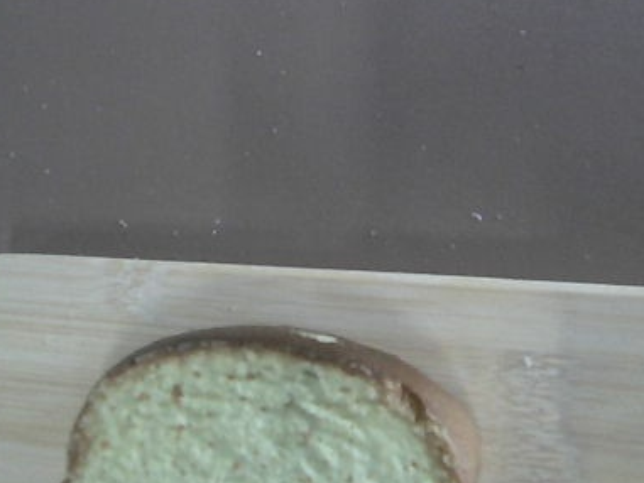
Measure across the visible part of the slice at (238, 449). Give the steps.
True span ≈ 10.5 cm
Endpoints: (70, 449), (477, 449)
Span in pixels = 477 − 70 = 407 px
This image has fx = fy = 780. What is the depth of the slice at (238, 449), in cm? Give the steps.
Depth = focal length × true span ÷ span in pixels = 780 × 10.5 ÷ 407 = 20.1 cm
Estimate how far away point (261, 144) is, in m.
0.24
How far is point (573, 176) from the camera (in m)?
0.21
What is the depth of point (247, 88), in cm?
23.9
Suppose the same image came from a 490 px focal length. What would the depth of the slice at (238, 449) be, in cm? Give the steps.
Depth = focal length × true span ÷ span in pixels = 490 × 10.5 ÷ 407 = 12.6 cm
